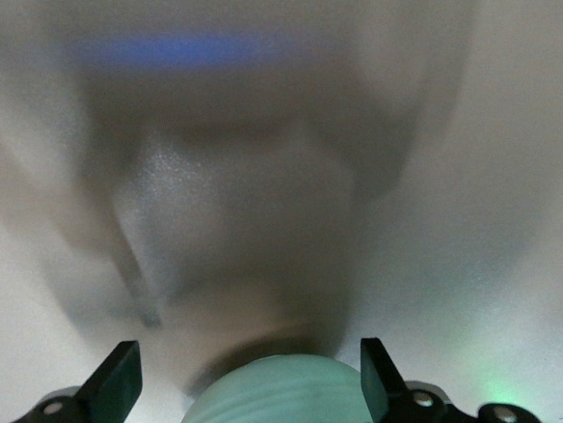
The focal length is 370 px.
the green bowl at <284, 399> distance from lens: 6.6in
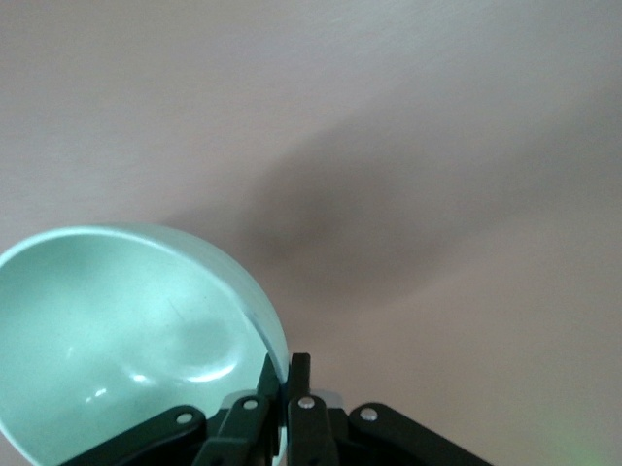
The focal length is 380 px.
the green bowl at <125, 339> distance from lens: 7.7in
